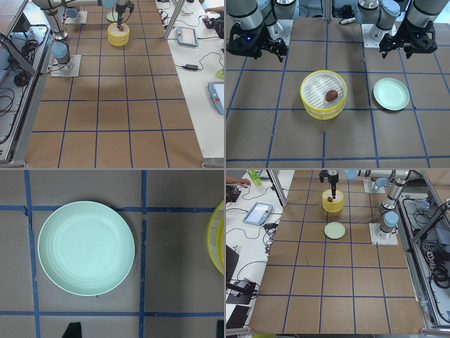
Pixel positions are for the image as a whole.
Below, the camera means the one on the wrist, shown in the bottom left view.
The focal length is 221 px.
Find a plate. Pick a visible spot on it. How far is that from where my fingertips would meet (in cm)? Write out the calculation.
Where the fingertips would meet: at (147, 327), depth ≈ 16.0 cm
Plate: at (86, 254), depth ≈ 48.5 cm
Ahead = object depth − fingertip depth = 48.5 − 16.0 = 32.5 cm
Right of the fingertips ≈ -10.9 cm
Down from the fingertips ≈ -4.3 cm
Total distance = √(ahead² + right² + down²) = √(32.5² + (-10.9)² + (-4.3)²) = 34.5 cm
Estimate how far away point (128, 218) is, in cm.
47.5
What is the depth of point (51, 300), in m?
0.507
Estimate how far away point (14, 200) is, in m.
0.465
